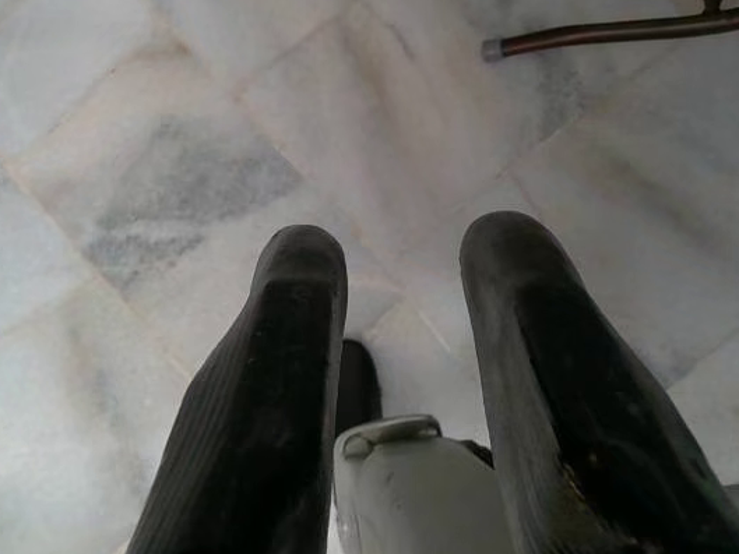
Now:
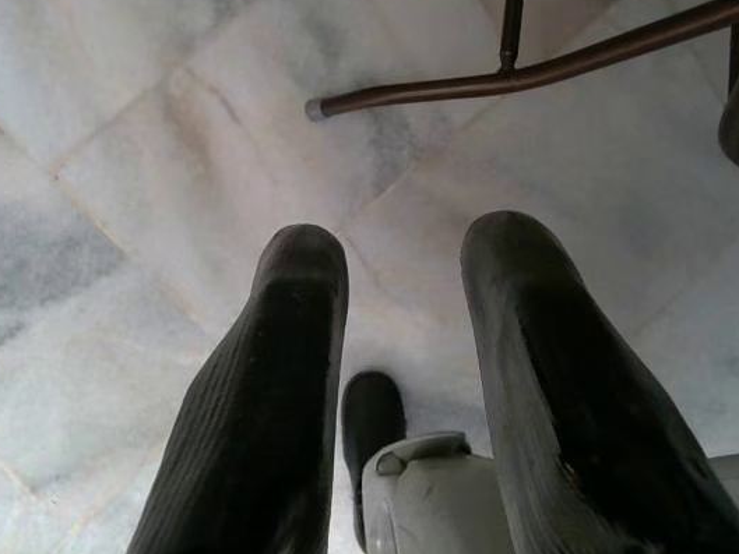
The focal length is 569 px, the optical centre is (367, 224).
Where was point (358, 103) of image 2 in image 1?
[536, 43]
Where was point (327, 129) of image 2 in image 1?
[498, 71]
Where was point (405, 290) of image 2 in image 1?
[567, 231]
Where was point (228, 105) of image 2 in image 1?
[404, 41]
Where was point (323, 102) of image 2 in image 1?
[502, 41]
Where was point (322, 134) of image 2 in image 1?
[493, 76]
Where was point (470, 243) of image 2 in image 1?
on the gripper
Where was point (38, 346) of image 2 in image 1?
[216, 259]
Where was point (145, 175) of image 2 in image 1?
[323, 103]
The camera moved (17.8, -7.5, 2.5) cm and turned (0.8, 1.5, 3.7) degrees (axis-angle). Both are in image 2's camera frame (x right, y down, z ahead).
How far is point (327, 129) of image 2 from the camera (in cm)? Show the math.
Same point in image 1: (498, 71)
Lens distortion: small
With the camera's turn undone = (498, 71) rotated by (-0.8, -1.5, -3.7) degrees = (472, 73)
Shift in x = 472 - 327 = 145 px
Pixels from centre = 472 - 367 = 105 px
Depth = (focal length * move right - pixels from centre * move ahead) / shift = (569 * 17.8 - 105 * 2.5) / 145 = (10128.2 - 262.5) / 145 = 9865.7 / 145 = 68.0 cm
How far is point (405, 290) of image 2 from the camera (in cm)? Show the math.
Same point in image 1: (567, 231)
Lens distortion: small
With the camera's turn undone = (567, 231) rotated by (-0.8, -1.5, -3.7) degrees = (551, 227)
Shift in x = 551 - 405 = 146 px
Pixels from centre = 551 - 367 = 184 px
Depth = (focal length * move right - pixels from centre * move ahead) / shift = (569 * 17.8 - 184 * 2.5) / 146 = (10128.2 - 460) / 146 = 9668.2 / 146 = 66.2 cm
